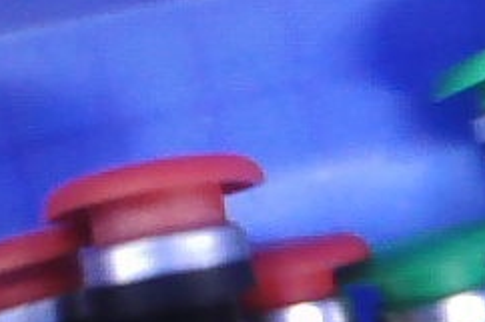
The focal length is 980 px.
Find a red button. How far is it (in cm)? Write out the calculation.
Position in the image: (159, 197)
Opposite edges: (49, 217), (262, 178)
Size in pixels = sqrt((262 - 49)**2 + (217 - 178)**2) = 217 px
Actual size ~ 3.6 cm
Depth = focal length * actual size / size in pixels = 980 * 3.6 / 217 = 16.3 cm
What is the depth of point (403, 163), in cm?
21.8
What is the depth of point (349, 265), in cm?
19.2
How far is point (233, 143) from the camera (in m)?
0.215
